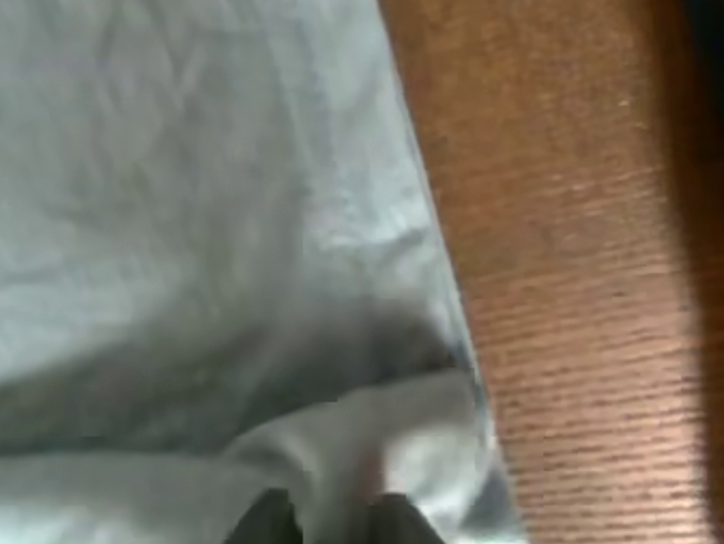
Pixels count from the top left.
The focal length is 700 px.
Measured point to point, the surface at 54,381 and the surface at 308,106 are 81 millimetres apart.
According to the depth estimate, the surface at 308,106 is 125 millimetres from the camera.
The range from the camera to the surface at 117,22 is 128 millimetres.
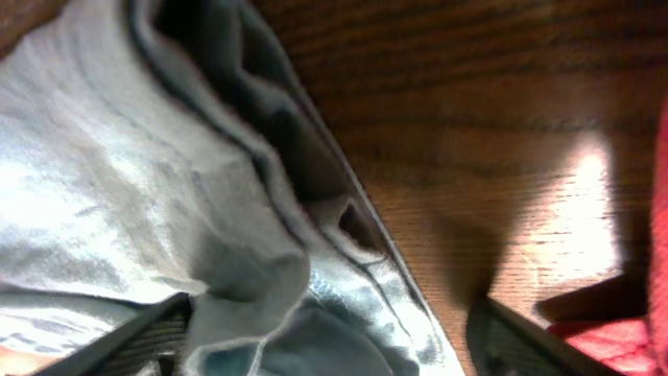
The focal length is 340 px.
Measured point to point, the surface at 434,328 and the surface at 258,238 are 62 millimetres apart.
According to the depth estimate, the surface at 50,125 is 85 millimetres from the camera.
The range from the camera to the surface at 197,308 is 91 millimetres.
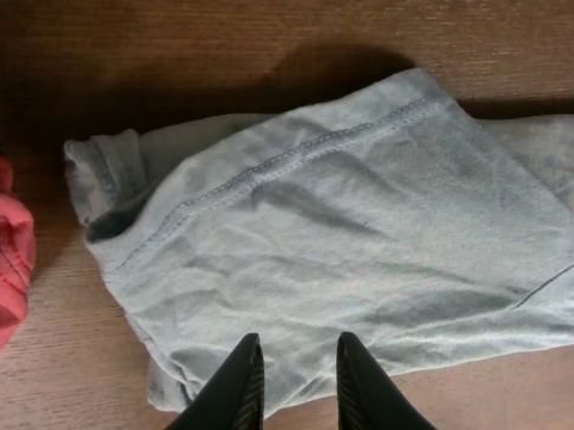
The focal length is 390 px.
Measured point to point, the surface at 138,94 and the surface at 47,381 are 156 millimetres apart.
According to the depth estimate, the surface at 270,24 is 148 millimetres from the camera.
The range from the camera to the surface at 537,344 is 264 millimetres.
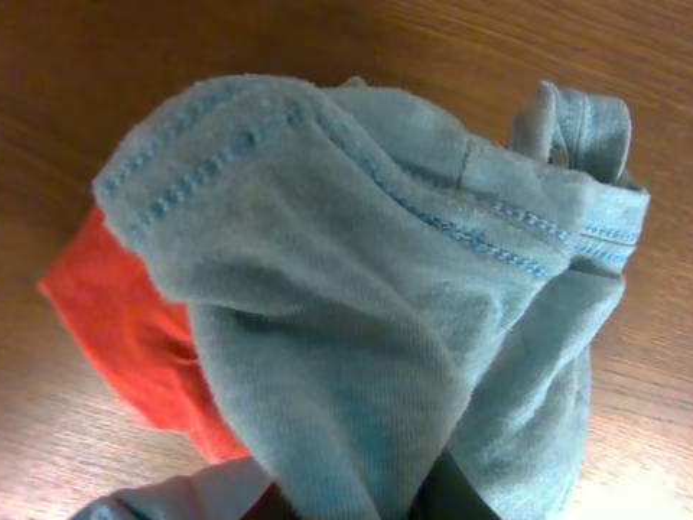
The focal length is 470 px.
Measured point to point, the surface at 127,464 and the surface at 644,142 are 370 millimetres apart.
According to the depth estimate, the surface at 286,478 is 65 millimetres from the camera.
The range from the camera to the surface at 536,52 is 249 millimetres.
